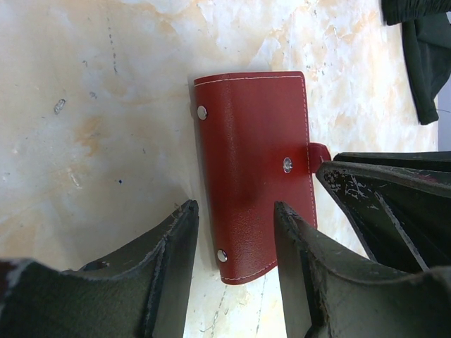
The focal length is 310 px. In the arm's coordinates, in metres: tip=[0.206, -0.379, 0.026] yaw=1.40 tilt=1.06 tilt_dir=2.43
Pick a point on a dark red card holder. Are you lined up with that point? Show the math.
Dark red card holder: at (260, 165)
Spot straight below the gripper: (231, 207)
Offset right in the picture ~ 0.018 m
Offset up in the picture ~ 0.021 m
Picture right, in the arm's axes = (cos(yaw), sin(yaw)) = (cos(1.40), sin(1.40)) = (0.170, 0.985)
Picture up, in the arm's axes = (-sin(yaw), cos(yaw)) = (-0.985, 0.170)
Move = offset right * picture right + offset up * picture up = 0.018 * (0.170, 0.985) + 0.021 * (-0.985, 0.170) = (-0.018, 0.021) m
Target = tip + move = (0.206, -0.379) + (-0.018, 0.021) = (0.188, -0.358) m
Distance to move = sqrt((-0.018)**2 + 0.021**2) = 0.028 m
Lined up (within 0.02 m)? 0.028 >= 0.02, so no
